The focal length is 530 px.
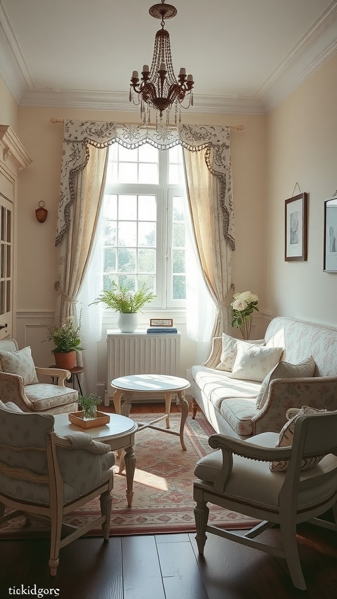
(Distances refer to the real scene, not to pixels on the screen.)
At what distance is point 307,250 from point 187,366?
2.11m

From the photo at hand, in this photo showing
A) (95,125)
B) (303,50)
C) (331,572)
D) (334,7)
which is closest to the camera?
(331,572)

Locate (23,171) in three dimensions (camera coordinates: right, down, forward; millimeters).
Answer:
(-1557, -1375, 5680)

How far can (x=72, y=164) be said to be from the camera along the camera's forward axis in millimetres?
5629

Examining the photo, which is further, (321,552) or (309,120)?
(309,120)

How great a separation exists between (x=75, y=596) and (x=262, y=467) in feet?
3.49

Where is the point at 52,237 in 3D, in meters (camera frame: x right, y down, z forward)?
(-1.26, -0.68, 5.76)

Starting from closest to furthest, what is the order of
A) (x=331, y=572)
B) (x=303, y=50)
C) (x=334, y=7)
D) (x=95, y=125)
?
(x=331, y=572), (x=334, y=7), (x=303, y=50), (x=95, y=125)

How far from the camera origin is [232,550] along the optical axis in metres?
2.74

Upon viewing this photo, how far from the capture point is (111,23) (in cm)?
408

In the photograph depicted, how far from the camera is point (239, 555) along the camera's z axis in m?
2.69

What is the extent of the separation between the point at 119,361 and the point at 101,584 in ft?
11.1

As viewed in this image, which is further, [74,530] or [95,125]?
[95,125]

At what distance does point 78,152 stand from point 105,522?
398 centimetres

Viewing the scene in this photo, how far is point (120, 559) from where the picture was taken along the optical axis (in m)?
2.65

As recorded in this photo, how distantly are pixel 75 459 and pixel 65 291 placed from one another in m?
3.30

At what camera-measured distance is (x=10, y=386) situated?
4062mm

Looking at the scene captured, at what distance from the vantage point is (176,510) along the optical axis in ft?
10.6

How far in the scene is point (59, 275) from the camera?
18.7ft

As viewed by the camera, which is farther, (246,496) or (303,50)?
(303,50)

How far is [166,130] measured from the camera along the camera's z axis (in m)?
4.66

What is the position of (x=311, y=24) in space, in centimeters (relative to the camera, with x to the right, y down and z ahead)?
(109, -210, 404)

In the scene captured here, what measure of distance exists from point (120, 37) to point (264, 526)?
3.79 meters
